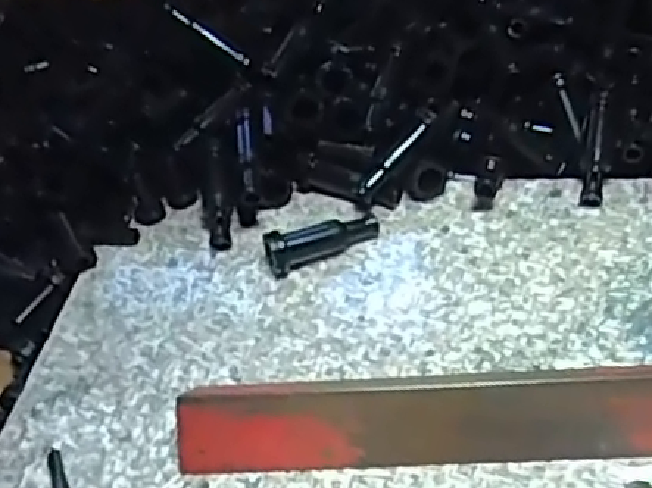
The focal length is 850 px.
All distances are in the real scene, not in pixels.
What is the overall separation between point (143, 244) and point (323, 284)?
0.12 meters

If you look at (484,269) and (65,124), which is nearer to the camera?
(484,269)

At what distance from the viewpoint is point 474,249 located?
487 millimetres

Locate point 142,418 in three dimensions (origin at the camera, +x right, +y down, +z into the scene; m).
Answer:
(-0.092, 0.087, 0.431)

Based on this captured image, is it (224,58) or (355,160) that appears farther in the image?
(224,58)

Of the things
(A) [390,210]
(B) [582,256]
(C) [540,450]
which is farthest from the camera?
(A) [390,210]

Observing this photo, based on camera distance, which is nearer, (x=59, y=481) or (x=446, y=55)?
(x=59, y=481)

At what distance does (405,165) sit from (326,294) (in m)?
0.10

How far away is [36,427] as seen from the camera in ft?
1.43

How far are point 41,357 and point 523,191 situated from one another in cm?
29.5

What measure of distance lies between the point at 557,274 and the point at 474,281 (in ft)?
0.15

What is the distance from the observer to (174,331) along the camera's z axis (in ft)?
1.55

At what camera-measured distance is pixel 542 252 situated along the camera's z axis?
478mm

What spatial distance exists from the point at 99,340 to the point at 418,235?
190 millimetres

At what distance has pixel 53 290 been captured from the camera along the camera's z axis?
51.1cm

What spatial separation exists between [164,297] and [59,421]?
0.09 metres

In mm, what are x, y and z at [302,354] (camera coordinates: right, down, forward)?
(-12, 58, 447)

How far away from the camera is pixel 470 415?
15.17 inches

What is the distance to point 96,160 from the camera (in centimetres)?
53.7

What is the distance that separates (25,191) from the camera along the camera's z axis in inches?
20.89

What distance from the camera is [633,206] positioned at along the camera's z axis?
49.7 centimetres

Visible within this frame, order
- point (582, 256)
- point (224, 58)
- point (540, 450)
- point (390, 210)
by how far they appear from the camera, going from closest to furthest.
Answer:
point (540, 450) < point (582, 256) < point (390, 210) < point (224, 58)

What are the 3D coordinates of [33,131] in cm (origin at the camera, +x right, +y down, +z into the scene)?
(-19.2, -7.4, 57.0)
